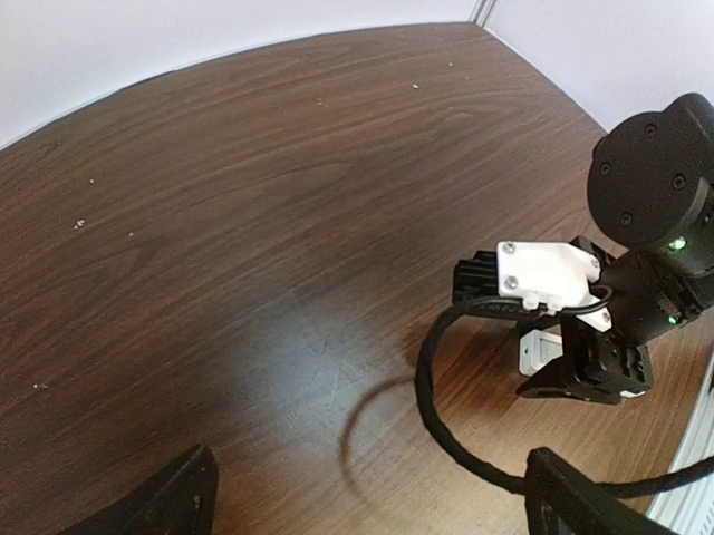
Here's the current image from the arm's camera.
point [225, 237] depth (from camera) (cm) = 28.4
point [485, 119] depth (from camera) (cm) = 44.3
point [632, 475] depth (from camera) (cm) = 26.4
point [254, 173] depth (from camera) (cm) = 31.9
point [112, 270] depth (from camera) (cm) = 24.9
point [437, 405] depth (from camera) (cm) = 26.1
